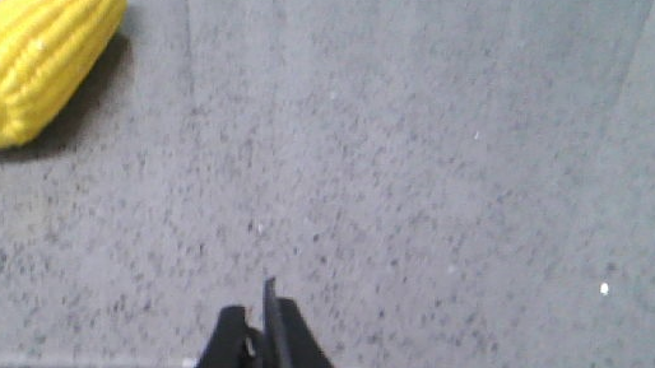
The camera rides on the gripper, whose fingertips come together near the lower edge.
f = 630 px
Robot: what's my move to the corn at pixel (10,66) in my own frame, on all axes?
left: 9.8 centimetres; up: 2.5 centimetres; forward: 15.1 centimetres
